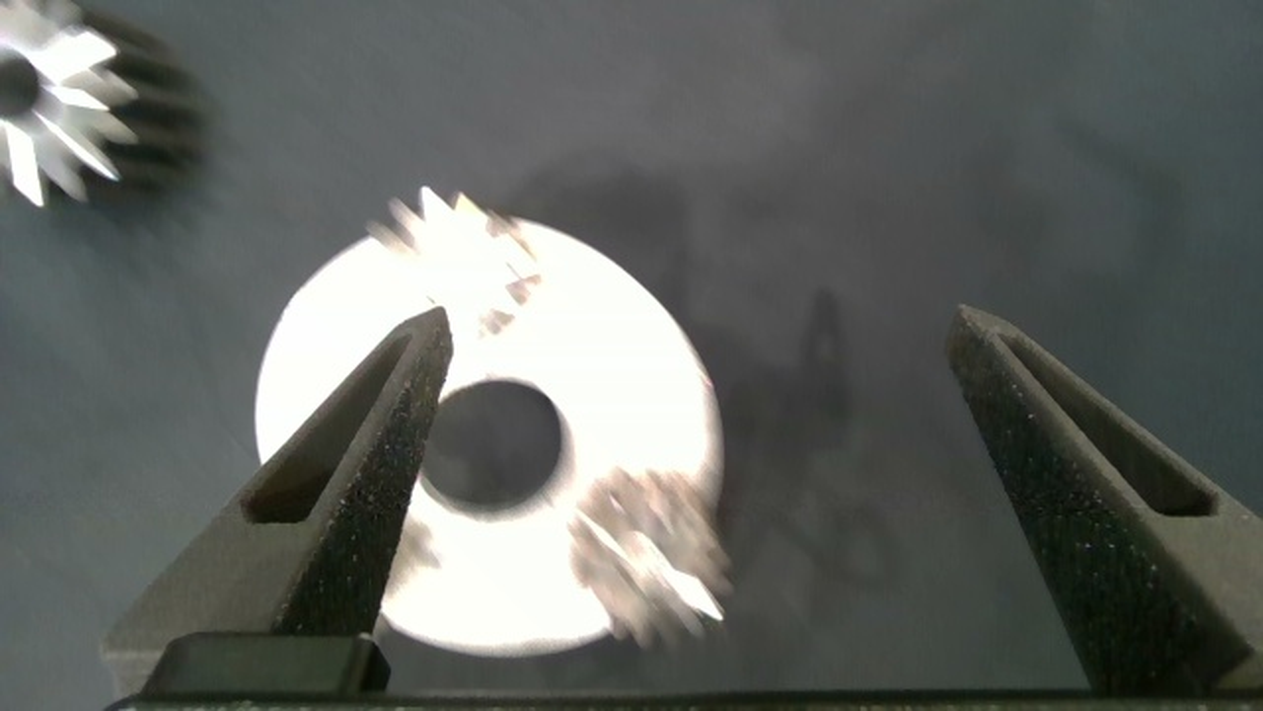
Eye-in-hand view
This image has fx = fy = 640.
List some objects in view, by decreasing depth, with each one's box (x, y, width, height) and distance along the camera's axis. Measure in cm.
1. silver metal gear: [570, 470, 158, 176], 21.2 cm
2. white ring disc: [257, 221, 465, 435], 20.0 cm
3. silver metal gear: [367, 188, 176, 150], 19.0 cm
4. silver metal gear: [0, 0, 193, 207], 15.4 cm

